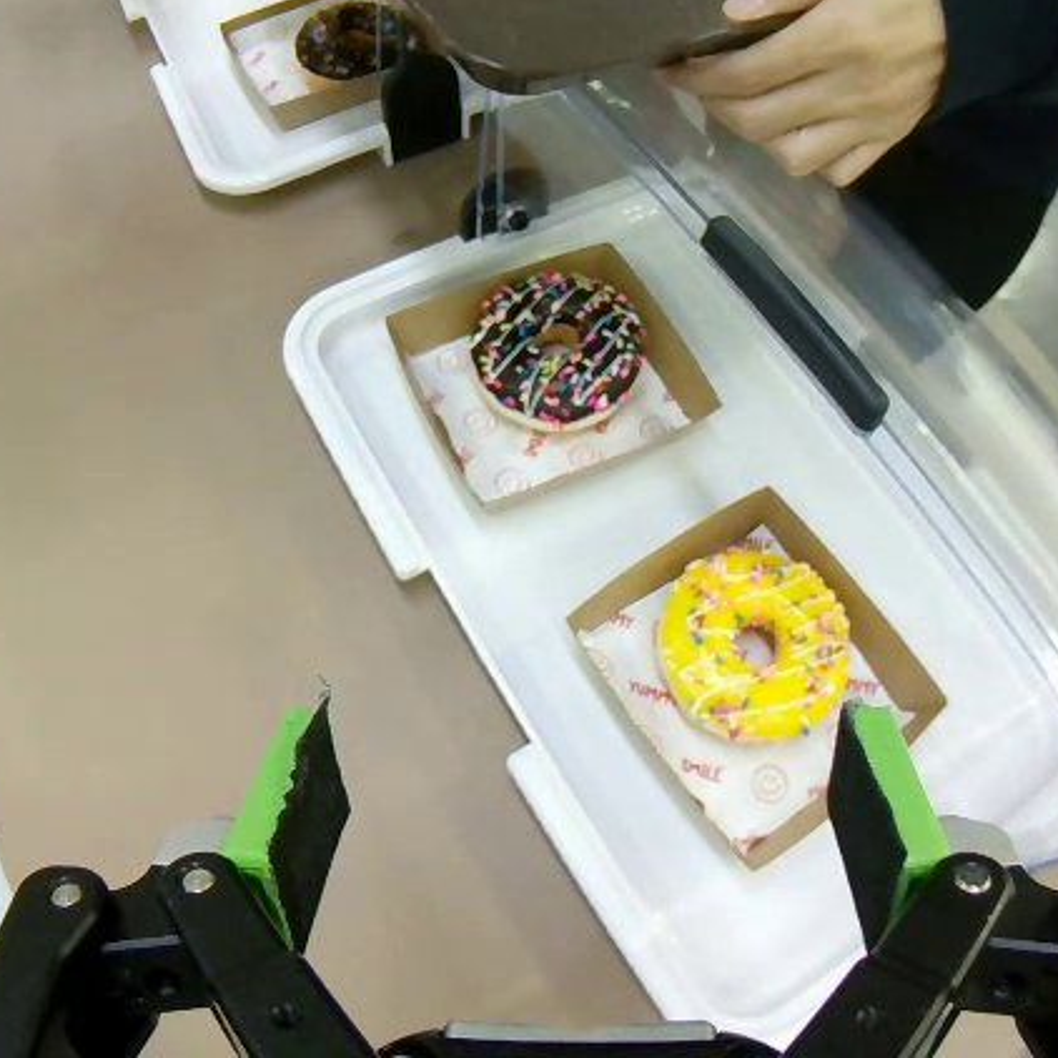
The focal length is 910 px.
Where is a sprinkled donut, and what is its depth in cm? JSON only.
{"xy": [557, 342], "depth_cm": 48.0}
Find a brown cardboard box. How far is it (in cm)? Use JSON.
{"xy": [447, 317], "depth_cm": 49.9}
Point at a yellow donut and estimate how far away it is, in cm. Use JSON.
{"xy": [735, 592], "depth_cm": 41.9}
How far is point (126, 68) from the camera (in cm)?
63.4
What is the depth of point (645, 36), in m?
0.29
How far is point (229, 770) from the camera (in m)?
0.40
